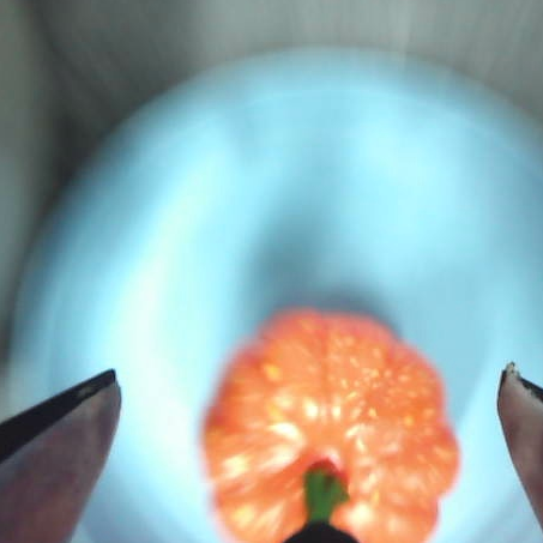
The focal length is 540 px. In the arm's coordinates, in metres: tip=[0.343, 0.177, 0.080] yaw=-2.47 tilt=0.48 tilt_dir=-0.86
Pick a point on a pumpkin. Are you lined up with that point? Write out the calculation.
Pumpkin: at (332, 438)
Spot straight below the gripper: (311, 381)
Error right in the image ≈ 0.005 m
Error up in the image ≈ -0.016 m
Image right, in the arm's axes = (cos(yaw), sin(yaw)) = (cos(-2.47), sin(-2.47)) = (-0.783, -0.622)
Image up, in the arm's axes = (-sin(yaw), cos(yaw)) = (0.622, -0.783)
Move = error right × image right + error up × image up = 0.005 × (-0.783, -0.622) + (-0.016) × (0.622, -0.783) = (-0.014, 0.009) m
New position = tip + move = (0.343, 0.177) + (-0.014, 0.009) = (0.329, 0.186) m
Distance to move = √((-0.014)² + 0.009²) = 0.017 m
Lined up (within 0.02 m)? 0.017 < 0.02, so yes
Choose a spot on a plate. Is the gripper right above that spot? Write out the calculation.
Plate: at (327, 173)
Spot straight below the gripper: (311, 381)
Error right in the image ≈ 0.005 m
Error up in the image ≈ 0.072 m
Image right, in the arm's axes = (cos(yaw), sin(yaw)) = (cos(-2.47), sin(-2.47)) = (-0.783, -0.622)
Image up, in the arm's axes = (-sin(yaw), cos(yaw)) = (0.622, -0.783)
Move = error right × image right + error up × image up = 0.005 × (-0.783, -0.622) + 0.072 × (0.622, -0.783) = (0.041, -0.059) m
New position = tip + move = (0.343, 0.177) + (0.041, -0.059) = (0.384, 0.118) m
Distance to move = √(0.041² + (-0.059)²) = 0.072 m
Lined up (within 0.02 m)? 0.072 ≥ 0.02, so no
